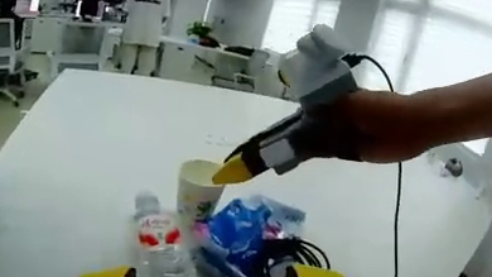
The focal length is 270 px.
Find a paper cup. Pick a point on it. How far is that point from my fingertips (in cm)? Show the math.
Where the fingertips would meet: pixel (205, 255), depth ≈ 12.4 cm
Paper cup: pixel (197, 194), depth ≈ 34.0 cm
Ahead = object depth - fingertip depth = 34.0 - 12.4 = 21.6 cm
Right of the fingertips ≈ -1.5 cm
Down from the fingertips ≈ 0.4 cm
Distance = √(ahead² + right² + down²) = √(21.6² + (-1.5)² + 0.4²) = 21.7 cm
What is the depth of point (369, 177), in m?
0.740
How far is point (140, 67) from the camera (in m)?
2.844
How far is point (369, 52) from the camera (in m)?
2.630
